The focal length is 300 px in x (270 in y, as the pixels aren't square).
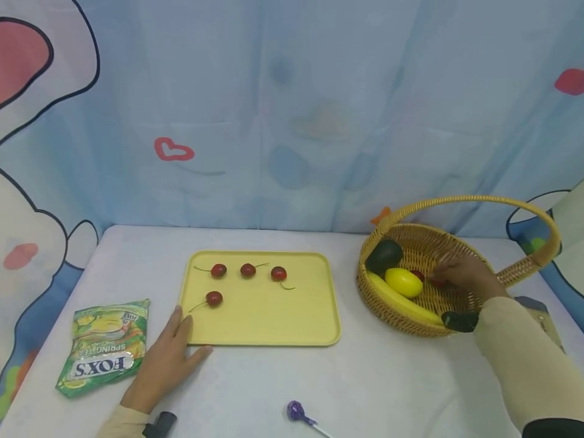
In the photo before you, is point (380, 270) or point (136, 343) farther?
point (380, 270)

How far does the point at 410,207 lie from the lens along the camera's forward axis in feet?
1.535

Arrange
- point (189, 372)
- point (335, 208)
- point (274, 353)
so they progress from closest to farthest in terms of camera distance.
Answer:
point (189, 372) < point (274, 353) < point (335, 208)

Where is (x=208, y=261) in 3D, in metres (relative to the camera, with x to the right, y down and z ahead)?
(-0.183, 0.104, 0.640)

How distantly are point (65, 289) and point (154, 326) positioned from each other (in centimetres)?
20.2

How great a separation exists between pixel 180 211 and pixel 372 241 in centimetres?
43.0

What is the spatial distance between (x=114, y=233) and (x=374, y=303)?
60.0cm

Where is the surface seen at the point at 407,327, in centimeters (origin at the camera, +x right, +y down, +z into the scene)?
(21.0, 22.1, 56.5)

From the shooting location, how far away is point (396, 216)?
48.2 centimetres

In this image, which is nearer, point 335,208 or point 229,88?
point 229,88

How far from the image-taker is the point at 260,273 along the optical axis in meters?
0.633

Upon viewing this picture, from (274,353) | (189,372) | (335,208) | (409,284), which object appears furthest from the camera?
(335,208)

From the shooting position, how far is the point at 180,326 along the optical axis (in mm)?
506

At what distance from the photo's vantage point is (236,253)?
0.668m

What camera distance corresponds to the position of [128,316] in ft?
1.713

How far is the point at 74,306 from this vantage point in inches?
21.58

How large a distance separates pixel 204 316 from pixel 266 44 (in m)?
0.519

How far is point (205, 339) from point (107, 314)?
0.184 metres

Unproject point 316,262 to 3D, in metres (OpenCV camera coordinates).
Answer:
(0.053, 0.106, 0.659)

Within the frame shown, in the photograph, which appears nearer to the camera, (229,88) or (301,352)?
(229,88)

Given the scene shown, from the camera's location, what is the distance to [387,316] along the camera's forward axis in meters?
0.566

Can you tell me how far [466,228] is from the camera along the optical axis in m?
0.761

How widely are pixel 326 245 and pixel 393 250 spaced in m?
0.151
